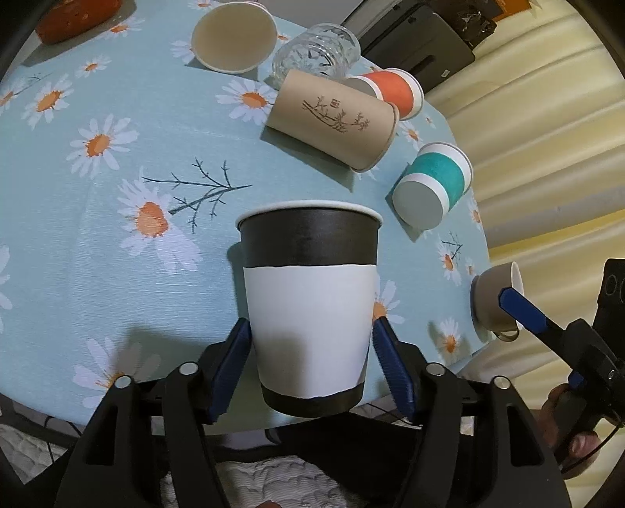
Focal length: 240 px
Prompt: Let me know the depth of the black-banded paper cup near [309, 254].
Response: 9.0 centimetres

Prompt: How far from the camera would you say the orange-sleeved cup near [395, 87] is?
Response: 19.6 centimetres

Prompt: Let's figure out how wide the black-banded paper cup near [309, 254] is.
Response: 5.5 centimetres

